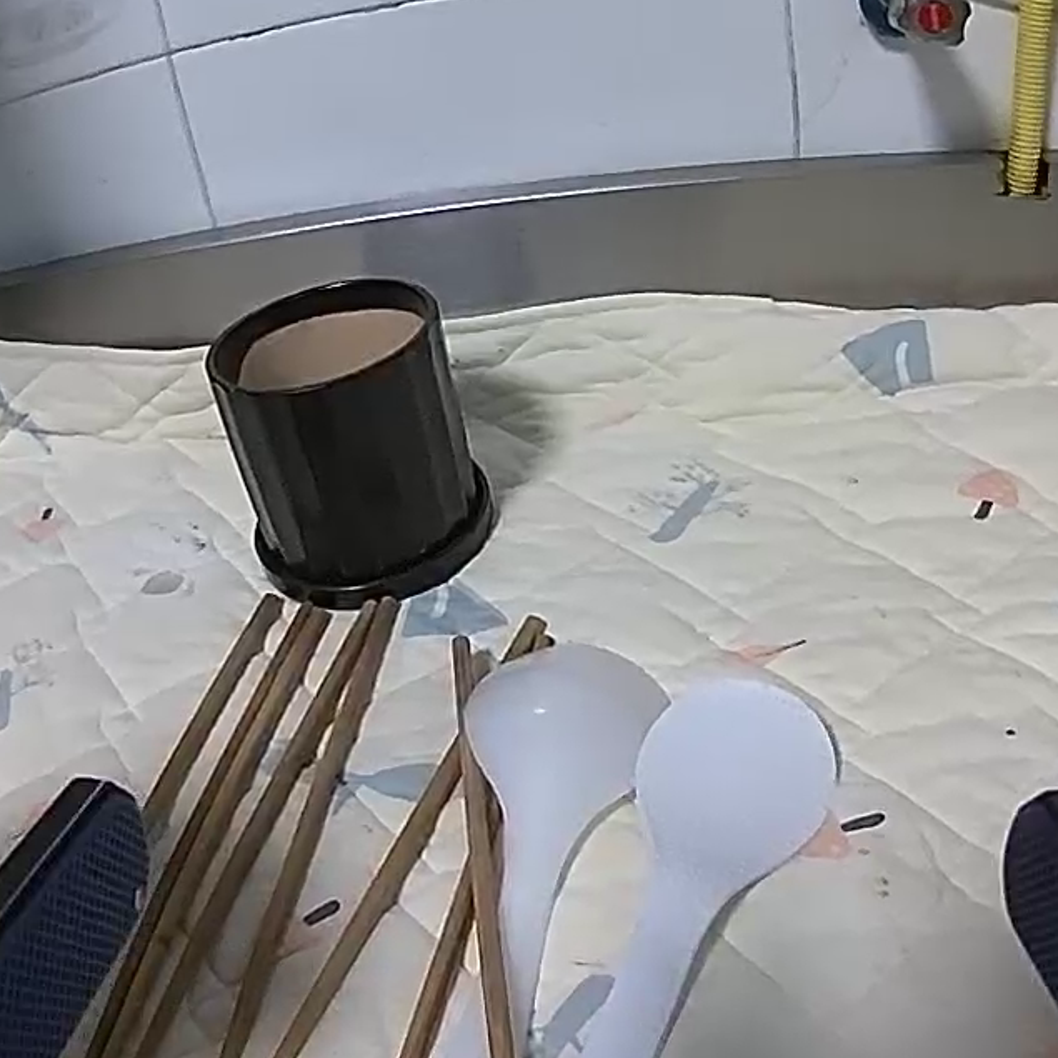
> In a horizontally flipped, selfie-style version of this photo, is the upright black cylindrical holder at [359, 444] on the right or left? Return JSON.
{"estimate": "right"}
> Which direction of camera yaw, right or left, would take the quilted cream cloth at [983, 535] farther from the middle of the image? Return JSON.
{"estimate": "left"}
